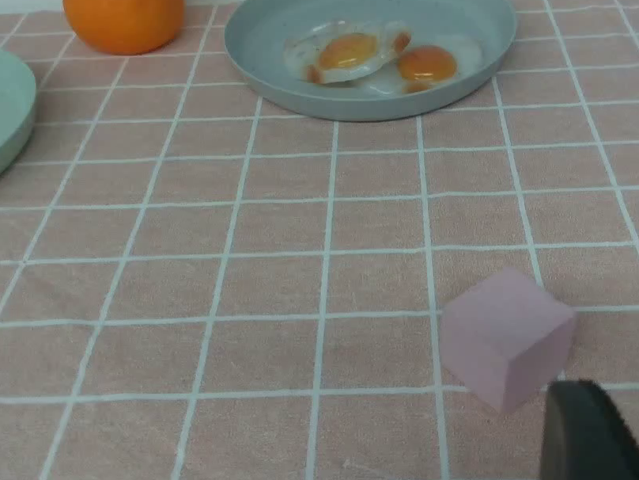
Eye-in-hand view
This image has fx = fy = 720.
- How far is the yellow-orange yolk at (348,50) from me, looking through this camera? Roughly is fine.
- about 0.44 m
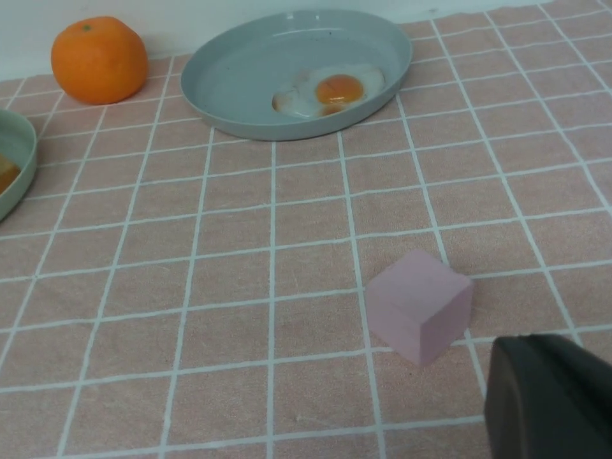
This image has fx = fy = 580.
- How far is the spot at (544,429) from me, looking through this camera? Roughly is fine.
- about 0.09 m
